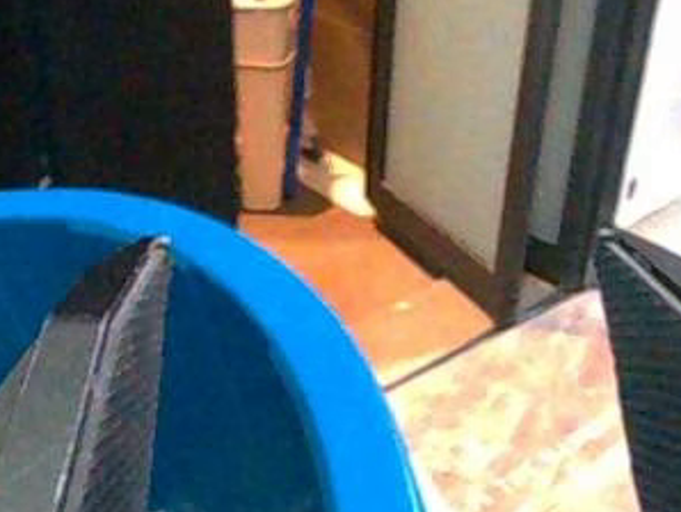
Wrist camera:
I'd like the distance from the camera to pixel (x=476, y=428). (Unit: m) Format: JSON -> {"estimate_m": 1.01}
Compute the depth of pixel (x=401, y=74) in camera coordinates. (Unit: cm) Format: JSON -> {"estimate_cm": 126}
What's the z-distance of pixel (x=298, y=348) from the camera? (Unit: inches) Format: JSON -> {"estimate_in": 8}
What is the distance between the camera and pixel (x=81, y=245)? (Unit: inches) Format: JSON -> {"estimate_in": 10}
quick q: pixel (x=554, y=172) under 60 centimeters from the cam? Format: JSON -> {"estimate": false}
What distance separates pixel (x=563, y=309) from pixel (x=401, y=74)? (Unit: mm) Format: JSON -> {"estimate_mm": 376}
